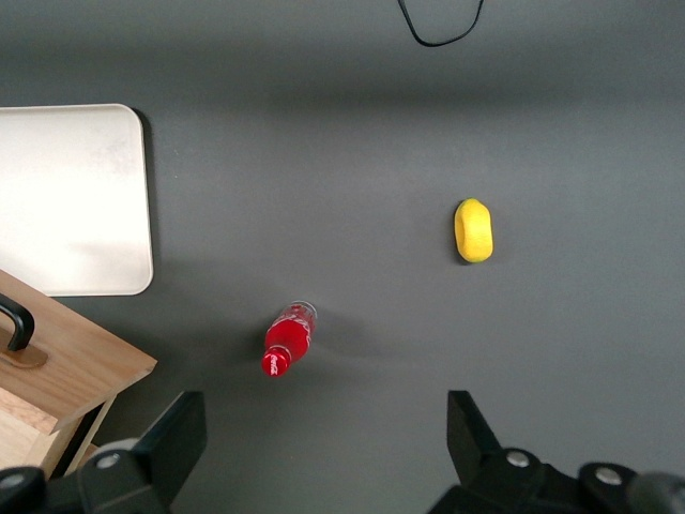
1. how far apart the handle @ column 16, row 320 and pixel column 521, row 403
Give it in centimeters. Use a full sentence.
Between the handle @ column 16, row 320 and pixel column 521, row 403, the distance is 62.0 centimeters.
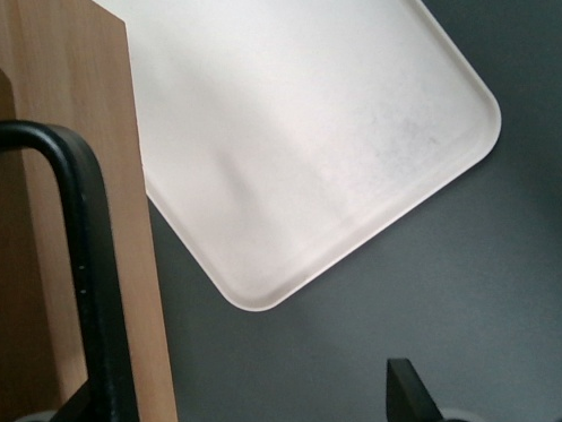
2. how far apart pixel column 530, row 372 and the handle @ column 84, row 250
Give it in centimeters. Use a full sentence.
Between pixel column 530, row 372 and the handle @ column 84, row 250, the distance is 37.5 centimeters.
